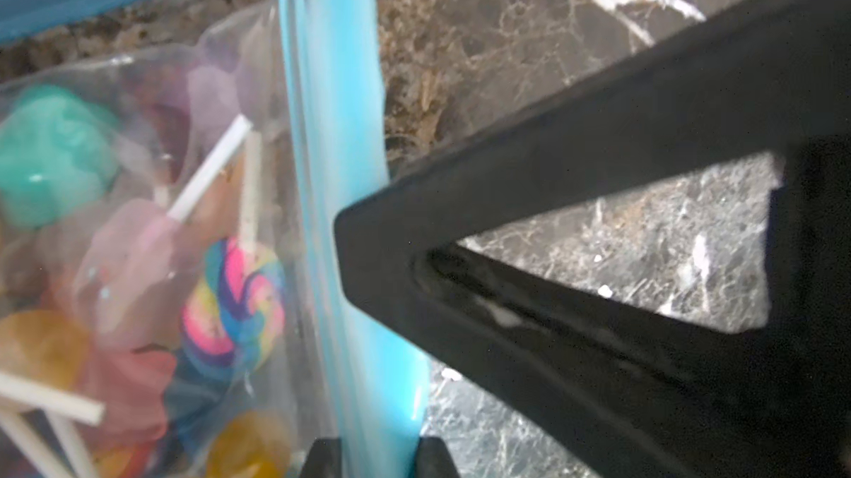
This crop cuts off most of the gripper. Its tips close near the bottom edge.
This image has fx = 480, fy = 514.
Query: Operator here: in the gripper camera, should I jog up or down to aim at the pale blue zip strip at [389, 395]?
Result: Up
Query: Where does the pale blue zip strip at [389, 395] sit laterally compared with the fingertips?
Result: 0.003 meters to the right
Query: distance camera the pale blue zip strip at [389, 395]
Result: 0.091 meters
